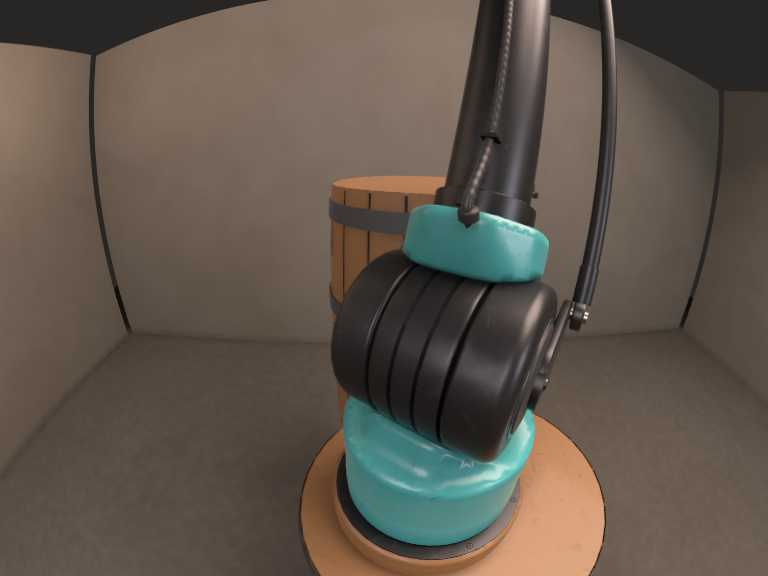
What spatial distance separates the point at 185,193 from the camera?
1.56 m

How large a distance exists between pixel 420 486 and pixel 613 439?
4.906 ft

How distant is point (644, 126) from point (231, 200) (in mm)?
2456

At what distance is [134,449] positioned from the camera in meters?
1.04

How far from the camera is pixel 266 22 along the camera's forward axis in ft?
4.00

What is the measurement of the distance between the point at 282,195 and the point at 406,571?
164.5cm

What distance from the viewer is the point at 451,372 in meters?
0.17

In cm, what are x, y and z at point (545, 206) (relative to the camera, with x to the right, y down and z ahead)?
(88.2, -44.5, 162.7)

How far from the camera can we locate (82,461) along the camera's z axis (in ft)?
2.92

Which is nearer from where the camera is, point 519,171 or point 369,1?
point 519,171

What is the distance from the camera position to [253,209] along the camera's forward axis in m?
1.62

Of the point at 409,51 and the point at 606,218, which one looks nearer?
the point at 606,218

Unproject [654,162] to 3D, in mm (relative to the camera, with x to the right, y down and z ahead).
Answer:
(1702, -789, 1490)

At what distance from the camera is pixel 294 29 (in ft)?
4.09

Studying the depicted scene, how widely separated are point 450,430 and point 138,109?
2.17 meters

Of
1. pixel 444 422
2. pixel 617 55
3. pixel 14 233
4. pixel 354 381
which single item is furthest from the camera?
pixel 617 55

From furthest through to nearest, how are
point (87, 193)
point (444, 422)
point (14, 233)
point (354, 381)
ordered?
1. point (87, 193)
2. point (14, 233)
3. point (354, 381)
4. point (444, 422)

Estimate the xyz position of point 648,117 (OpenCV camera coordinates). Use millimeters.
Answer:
(1618, -1043, 1379)

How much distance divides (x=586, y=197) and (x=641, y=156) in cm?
51.9

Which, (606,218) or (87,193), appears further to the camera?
(87,193)

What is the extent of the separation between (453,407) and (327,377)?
1559 millimetres

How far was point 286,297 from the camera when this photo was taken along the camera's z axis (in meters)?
1.82

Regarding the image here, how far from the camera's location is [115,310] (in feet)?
5.72
